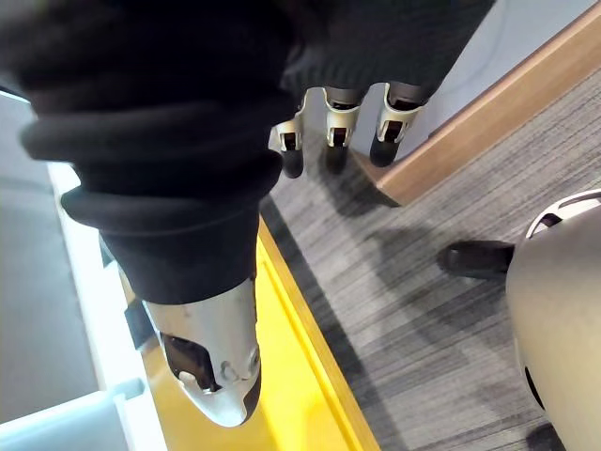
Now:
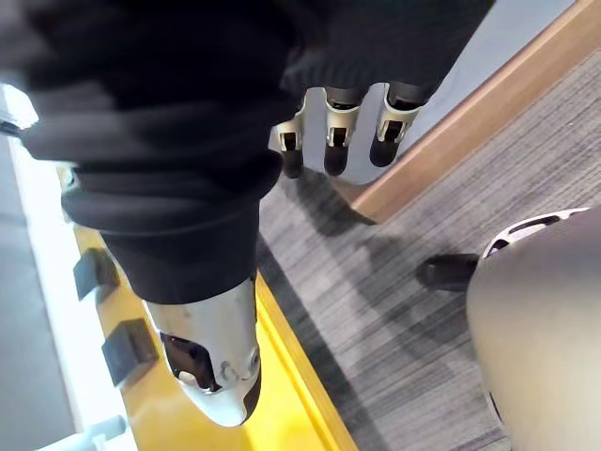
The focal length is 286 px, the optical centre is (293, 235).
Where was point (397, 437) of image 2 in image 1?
[405, 417]
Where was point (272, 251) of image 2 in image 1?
[290, 229]
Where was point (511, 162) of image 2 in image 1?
[549, 146]
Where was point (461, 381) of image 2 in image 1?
[475, 368]
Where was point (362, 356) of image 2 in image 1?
[375, 337]
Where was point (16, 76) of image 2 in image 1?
on the gripper
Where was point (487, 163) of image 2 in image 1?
[523, 147]
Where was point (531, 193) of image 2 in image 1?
[567, 180]
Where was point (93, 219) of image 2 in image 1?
on the gripper
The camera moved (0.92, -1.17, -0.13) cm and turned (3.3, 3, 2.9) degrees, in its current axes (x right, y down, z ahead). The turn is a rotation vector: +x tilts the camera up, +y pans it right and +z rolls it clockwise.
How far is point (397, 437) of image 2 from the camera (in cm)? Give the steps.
In image 1: (405, 417)
Lens distortion: small
Without the rotation = (405, 417) rotated by (-3.3, -3, -2.9) degrees = (402, 431)
Shift in y = 431 - 437 = -6 px, too small to triangulate
Estimated depth: about 56.8 cm
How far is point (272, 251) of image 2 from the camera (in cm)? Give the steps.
In image 1: (290, 229)
Lens distortion: small
Without the rotation = (290, 229) rotated by (-3.3, -3, -2.9) degrees = (275, 246)
Shift in y = 246 - 251 = -5 px, too small to triangulate
Estimated depth: about 74.9 cm
